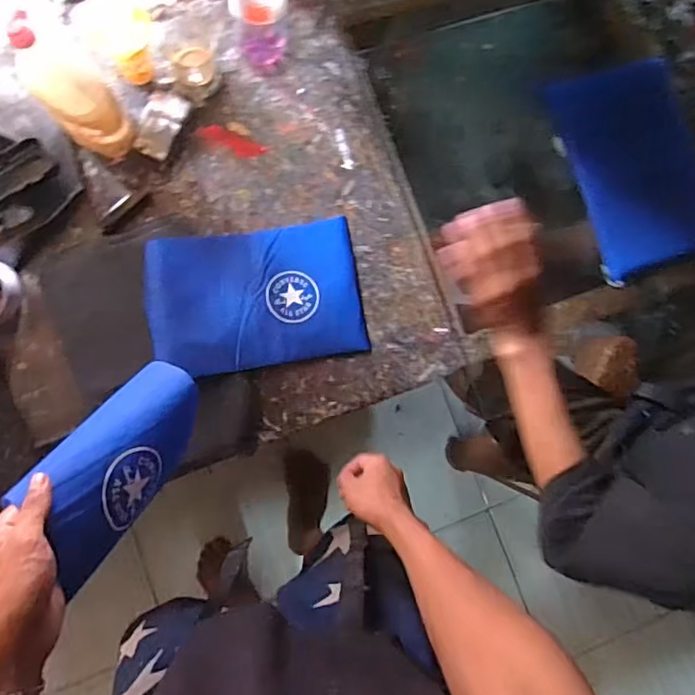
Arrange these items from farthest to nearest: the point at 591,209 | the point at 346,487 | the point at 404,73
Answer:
the point at 404,73 > the point at 591,209 > the point at 346,487

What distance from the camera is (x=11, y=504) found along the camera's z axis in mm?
443

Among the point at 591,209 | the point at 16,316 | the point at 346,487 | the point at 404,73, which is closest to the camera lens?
the point at 346,487

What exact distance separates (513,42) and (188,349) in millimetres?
788

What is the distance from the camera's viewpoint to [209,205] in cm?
78.0

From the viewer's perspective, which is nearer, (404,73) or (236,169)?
(236,169)

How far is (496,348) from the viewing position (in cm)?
69.7

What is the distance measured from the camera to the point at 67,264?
75.3cm

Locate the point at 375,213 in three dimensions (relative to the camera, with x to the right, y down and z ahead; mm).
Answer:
(39, -189, 803)

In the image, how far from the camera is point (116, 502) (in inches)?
19.64

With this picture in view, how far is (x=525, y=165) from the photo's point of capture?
113.1 centimetres

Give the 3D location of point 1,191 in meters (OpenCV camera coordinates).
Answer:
(-0.440, -0.199, 0.715)

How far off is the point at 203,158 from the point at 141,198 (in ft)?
0.330

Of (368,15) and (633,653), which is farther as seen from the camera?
(633,653)

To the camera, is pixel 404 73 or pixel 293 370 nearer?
pixel 293 370

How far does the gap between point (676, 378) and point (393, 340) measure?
39.8cm

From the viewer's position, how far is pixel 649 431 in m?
0.798

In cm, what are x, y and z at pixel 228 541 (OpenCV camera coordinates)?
(-28.1, 45.1, 137.2)

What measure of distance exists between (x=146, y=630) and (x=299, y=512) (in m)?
0.592

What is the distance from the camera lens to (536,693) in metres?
0.383

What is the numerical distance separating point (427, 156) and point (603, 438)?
686mm

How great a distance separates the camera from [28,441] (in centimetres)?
74.0

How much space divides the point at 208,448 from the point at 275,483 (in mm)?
685
